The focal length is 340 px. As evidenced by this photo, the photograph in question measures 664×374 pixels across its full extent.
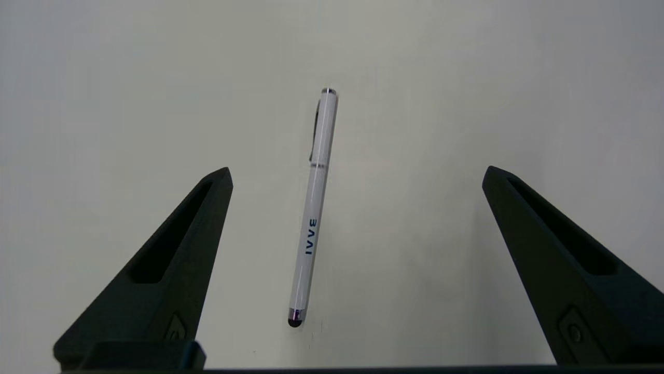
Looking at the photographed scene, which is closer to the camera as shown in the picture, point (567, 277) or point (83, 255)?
point (567, 277)

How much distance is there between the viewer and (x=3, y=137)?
25.6cm

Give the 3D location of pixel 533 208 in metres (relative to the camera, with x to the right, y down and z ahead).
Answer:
(0.059, 0.005, 0.099)

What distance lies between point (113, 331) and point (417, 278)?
0.154 meters

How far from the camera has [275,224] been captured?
0.206 m

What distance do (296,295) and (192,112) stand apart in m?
0.141

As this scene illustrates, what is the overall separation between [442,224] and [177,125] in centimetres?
18.4

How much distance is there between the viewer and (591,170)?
0.176 meters

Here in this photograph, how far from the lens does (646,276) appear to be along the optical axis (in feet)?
0.546

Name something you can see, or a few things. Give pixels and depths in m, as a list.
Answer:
- pen [313,208]: 0.198 m
- bare counter [103,78]: 0.245 m

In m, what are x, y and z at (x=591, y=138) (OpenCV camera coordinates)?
(0.137, -0.028, 0.178)

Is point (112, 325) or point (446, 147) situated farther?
point (446, 147)

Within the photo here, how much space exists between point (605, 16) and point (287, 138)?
19.3 cm

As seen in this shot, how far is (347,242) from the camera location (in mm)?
197

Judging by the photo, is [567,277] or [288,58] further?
[288,58]

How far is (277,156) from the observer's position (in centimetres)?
21.1

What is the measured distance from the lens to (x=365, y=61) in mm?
208

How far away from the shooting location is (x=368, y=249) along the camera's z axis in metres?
0.194
